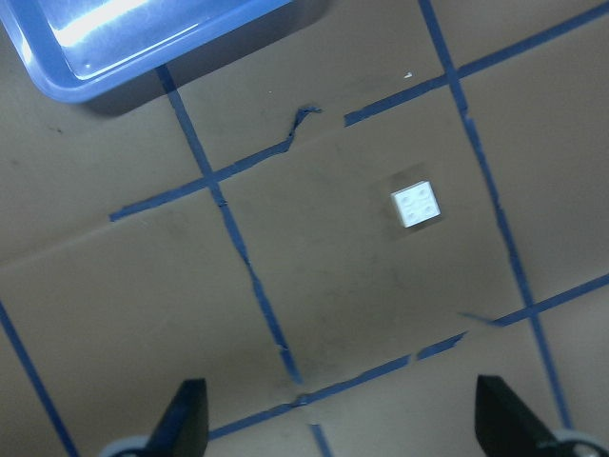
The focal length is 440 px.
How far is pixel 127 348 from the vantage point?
43.3 cm

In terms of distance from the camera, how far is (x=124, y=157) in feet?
1.337

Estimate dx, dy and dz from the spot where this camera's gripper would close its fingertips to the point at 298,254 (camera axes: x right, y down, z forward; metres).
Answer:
(-0.020, -0.033, 0.261)

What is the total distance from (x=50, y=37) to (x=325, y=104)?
0.251 m

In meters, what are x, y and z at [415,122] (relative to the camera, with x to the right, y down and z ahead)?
(0.099, -0.097, 0.404)

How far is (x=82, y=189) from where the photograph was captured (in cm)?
41.1

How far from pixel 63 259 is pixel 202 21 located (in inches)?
10.07

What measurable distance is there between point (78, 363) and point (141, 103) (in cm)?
25.9

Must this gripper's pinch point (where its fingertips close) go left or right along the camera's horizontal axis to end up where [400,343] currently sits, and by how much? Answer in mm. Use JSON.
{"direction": "right", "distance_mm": 80}

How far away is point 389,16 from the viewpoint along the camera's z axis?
1.285 feet

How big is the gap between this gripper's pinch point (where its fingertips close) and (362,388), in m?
0.301

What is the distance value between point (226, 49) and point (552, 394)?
1.505 ft

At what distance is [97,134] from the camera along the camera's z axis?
0.405 meters

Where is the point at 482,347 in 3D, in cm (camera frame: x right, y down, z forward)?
(17.3, 11.7, 43.5)

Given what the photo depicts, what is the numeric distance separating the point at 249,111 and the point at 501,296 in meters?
0.297

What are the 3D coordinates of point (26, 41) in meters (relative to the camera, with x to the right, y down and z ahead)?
(-0.233, -0.156, 0.366)

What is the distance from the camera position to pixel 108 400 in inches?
17.31

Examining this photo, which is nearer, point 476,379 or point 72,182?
point 72,182

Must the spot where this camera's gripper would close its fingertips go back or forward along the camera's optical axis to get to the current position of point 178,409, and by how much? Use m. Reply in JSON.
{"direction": "back", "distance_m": 0.036}

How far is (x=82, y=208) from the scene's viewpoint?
41.4 cm

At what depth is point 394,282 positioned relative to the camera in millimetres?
425

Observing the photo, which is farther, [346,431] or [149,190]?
[346,431]

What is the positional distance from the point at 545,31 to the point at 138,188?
39.6 cm

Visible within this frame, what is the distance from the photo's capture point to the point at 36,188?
1.348 ft

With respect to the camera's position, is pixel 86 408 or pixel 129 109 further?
pixel 86 408
